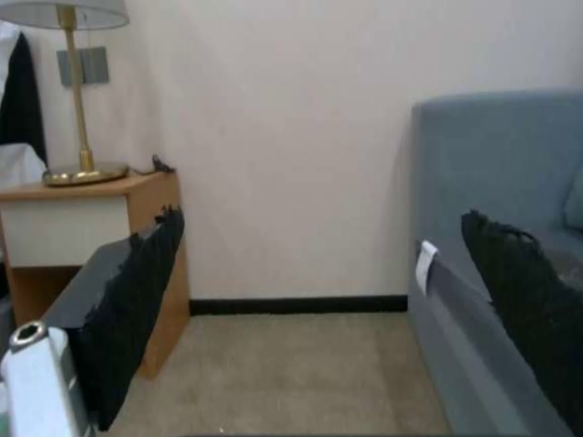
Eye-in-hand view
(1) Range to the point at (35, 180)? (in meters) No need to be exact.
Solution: That's 1.15 m.
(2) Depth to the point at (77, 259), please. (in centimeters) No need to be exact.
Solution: 93 cm.
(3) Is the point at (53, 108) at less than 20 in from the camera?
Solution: No
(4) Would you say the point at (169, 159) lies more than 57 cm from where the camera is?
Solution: Yes
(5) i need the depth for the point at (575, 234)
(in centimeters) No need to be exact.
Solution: Close to 84 cm.
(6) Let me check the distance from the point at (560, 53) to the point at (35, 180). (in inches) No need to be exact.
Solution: I'd say 71 in.
